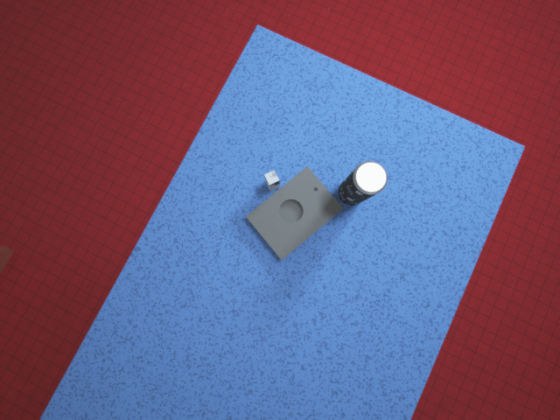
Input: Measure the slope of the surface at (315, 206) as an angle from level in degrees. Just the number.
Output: 0
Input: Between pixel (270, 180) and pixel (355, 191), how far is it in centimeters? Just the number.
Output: 14.9
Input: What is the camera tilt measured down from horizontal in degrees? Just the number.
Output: 83
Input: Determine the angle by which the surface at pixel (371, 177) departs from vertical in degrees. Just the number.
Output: 90
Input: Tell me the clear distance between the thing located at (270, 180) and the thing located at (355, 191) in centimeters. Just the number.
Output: 11.4
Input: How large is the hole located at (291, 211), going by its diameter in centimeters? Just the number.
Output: 4.5
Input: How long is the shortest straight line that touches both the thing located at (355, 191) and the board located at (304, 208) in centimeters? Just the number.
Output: 0.9
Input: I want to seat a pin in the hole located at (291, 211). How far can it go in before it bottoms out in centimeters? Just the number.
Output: 1.0
